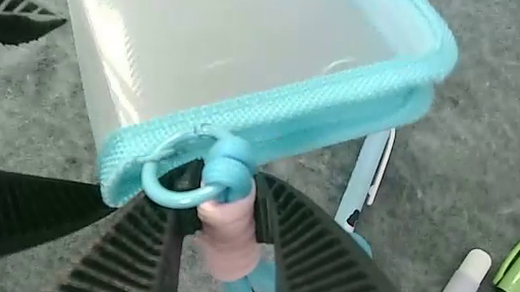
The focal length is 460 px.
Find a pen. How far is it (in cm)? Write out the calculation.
Position in the image: (368, 173)
Edge pixels: (351, 172), (379, 183)
Size in the image = √((379 − 351)² + (183 − 172)²) = 30 px
Actual size ≈ 1.5 cm
Distance = focal length × actual size / size in the image = 460 × 1.5 / 30 = 23.0 cm
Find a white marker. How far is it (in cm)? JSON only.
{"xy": [460, 284], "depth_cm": 22.8}
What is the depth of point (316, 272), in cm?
9.2
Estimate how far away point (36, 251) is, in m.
0.217
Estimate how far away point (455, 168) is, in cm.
24.0
